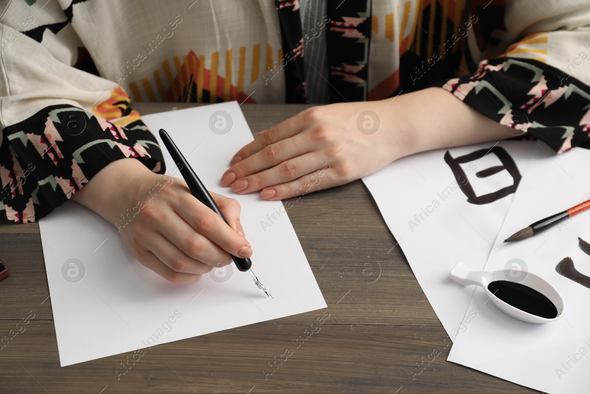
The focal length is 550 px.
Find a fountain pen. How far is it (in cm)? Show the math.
Position in the image: (203, 197)
Opposite edges: (160, 129), (267, 295)
Span in pixels = sqrt((267 - 160)^2 + (295 - 129)^2) = 197 px
Actual span: about 15.6 cm
Distance = focal length * actual span / span in pixels = 550 * 15.6 / 197 = 43.6 cm
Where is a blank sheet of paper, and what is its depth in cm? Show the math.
Position in the image: (150, 298)
Opposite edges: (54, 314), (285, 215)
Span in pixels = sqrt((285 - 54)^2 + (314 - 215)^2) = 251 px
Actual span: about 20.4 cm
Distance = focal length * actual span / span in pixels = 550 * 20.4 / 251 = 44.7 cm
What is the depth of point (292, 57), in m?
0.625
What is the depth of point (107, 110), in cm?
57.5
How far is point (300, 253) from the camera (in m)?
0.463
